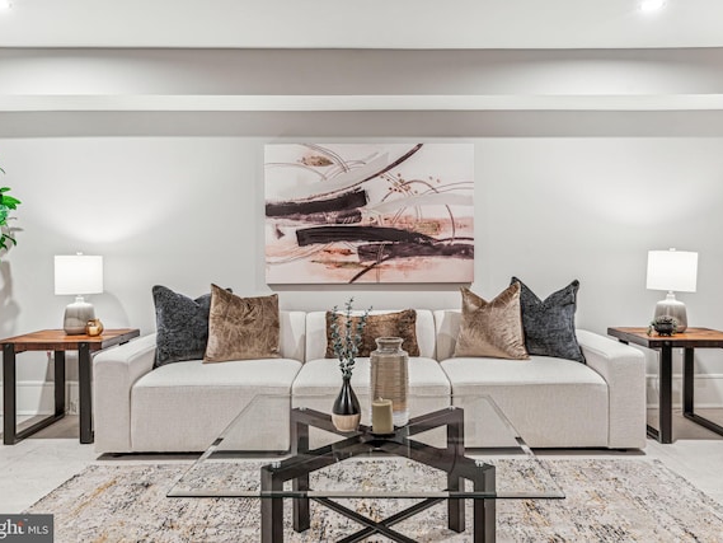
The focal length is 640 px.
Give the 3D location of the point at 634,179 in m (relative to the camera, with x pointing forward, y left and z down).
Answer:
(4.40, -1.91, -0.64)

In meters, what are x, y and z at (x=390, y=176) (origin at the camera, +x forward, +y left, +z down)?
(4.39, -0.20, -0.66)

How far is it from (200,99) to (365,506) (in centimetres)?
274

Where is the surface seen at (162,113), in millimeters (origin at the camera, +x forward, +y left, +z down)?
(4407, 1374, -1086)

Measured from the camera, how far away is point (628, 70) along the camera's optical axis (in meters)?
3.94

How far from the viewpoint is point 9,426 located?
364cm

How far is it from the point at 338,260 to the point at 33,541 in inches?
99.9

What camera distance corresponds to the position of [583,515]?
2.53m

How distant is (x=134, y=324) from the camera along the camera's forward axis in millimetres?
4446

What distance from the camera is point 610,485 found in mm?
2887

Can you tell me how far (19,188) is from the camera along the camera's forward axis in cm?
443

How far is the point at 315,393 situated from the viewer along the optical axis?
333 centimetres

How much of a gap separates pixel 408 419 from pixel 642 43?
285cm

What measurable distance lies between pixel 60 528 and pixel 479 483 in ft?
5.47

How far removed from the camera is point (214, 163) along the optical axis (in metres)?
4.44

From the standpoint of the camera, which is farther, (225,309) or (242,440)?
(225,309)

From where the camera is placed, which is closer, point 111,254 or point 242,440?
point 242,440

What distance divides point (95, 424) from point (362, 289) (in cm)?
190

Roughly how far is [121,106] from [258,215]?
1146 millimetres

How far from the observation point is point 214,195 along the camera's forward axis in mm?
4440

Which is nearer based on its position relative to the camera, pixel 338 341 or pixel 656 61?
pixel 338 341
